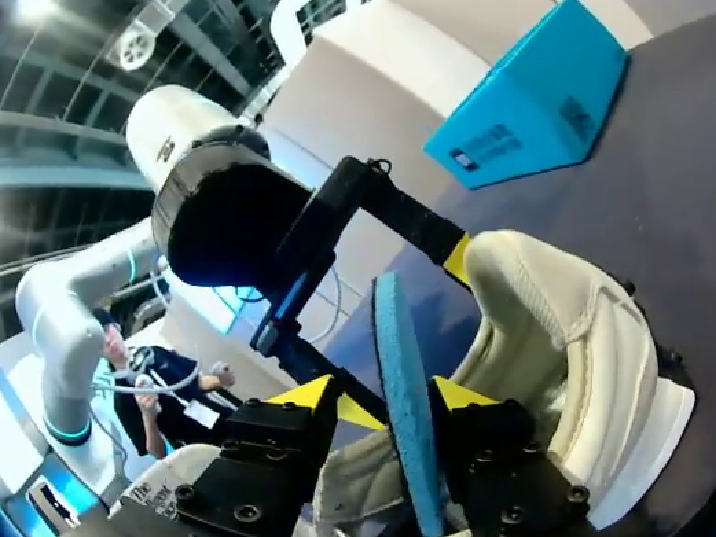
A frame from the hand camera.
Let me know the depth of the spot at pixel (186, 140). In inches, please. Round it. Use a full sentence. The camera is separated from the spot at pixel (186, 140) by 6 in.
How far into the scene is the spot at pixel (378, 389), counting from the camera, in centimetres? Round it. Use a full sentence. In this image, the depth of the spot at pixel (378, 389) is roughly 38 cm.
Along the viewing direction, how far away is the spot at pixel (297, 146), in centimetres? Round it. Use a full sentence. The spot at pixel (297, 146) sits 181 cm from the camera.
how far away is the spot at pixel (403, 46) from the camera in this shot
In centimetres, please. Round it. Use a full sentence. The spot at pixel (403, 46) appears at a camera distance of 142 cm.
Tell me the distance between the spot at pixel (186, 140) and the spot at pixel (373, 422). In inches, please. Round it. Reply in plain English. Straight-line distance, the spot at pixel (186, 140) to the spot at pixel (373, 422): 9 in.
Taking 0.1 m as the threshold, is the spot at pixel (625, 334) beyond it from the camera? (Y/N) N
